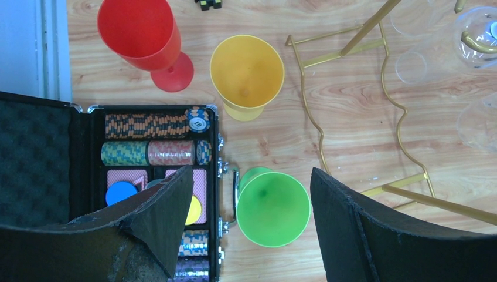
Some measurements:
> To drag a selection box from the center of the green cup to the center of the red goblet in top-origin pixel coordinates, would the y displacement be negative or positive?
Negative.
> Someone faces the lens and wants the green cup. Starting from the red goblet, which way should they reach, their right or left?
Left.
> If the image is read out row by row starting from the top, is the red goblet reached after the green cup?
No.
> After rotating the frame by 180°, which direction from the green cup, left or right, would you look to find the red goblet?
Right.
